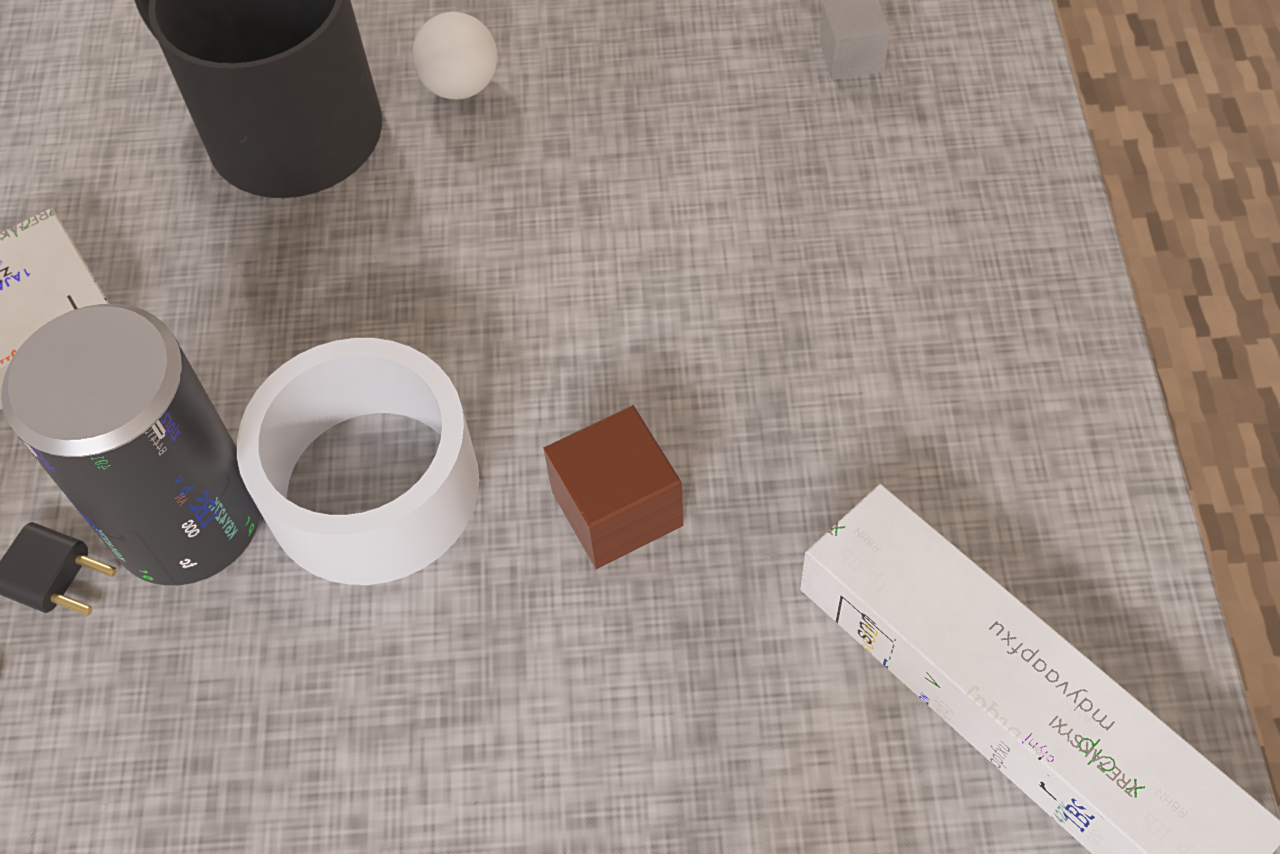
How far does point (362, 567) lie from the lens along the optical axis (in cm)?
61.3

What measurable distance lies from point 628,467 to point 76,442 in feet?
0.690

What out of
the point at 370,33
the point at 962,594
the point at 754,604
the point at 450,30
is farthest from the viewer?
the point at 370,33

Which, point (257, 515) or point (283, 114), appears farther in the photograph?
point (283, 114)

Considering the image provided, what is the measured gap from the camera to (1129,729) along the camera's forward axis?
1.784ft

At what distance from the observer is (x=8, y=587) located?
2.031ft

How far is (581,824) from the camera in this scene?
1.879 feet

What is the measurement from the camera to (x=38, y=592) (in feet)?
2.022

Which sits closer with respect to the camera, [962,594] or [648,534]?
[962,594]

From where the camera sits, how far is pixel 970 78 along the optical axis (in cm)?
75.7

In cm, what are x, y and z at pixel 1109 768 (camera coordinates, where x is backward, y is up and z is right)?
(-53.7, -12.4, 17.0)

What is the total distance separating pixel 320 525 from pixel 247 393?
11.8cm

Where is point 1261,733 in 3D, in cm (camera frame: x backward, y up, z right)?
(-146.6, -30.4, 61.6)

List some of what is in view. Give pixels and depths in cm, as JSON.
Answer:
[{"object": "can", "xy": [132, 442], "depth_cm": 53.2}, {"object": "ball", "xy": [454, 55], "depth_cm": 72.9}]

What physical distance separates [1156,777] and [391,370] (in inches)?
13.56

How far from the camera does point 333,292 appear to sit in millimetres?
705

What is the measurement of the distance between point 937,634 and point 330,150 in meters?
0.372

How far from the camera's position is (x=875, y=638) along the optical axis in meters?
0.587
